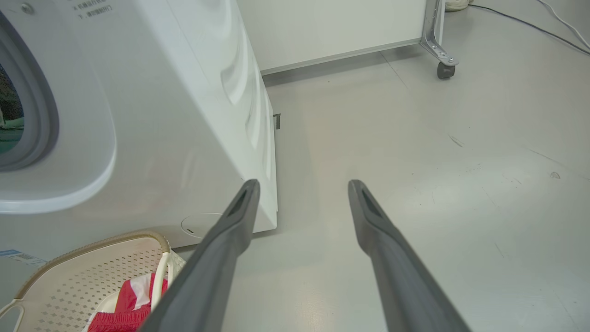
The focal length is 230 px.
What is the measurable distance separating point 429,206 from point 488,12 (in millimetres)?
1130

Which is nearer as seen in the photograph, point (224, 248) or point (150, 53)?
point (224, 248)

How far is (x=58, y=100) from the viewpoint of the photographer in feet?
0.768

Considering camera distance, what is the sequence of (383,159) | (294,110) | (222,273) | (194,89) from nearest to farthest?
1. (222,273)
2. (194,89)
3. (383,159)
4. (294,110)

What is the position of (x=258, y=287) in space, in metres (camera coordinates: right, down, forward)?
(-0.068, 0.200, 0.425)

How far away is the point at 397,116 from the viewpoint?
65.5 centimetres

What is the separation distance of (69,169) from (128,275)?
24.0 cm

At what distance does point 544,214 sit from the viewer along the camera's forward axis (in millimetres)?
396

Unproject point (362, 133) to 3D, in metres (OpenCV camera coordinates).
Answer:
(0.191, -0.136, 0.642)

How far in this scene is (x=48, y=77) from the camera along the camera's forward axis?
0.216 meters

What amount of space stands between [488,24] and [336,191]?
104.3 centimetres

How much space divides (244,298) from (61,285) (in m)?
0.331

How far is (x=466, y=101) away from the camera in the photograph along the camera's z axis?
25.04 inches

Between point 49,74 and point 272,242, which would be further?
point 272,242

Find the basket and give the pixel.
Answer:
(92, 241)

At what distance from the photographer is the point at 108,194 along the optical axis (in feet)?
1.061

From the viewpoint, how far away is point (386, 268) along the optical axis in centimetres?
7.5

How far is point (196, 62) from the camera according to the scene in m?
0.250

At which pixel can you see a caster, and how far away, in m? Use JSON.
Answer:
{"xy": [444, 69], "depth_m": 0.692}

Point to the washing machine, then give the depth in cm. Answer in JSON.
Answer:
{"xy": [175, 115], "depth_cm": 24.5}
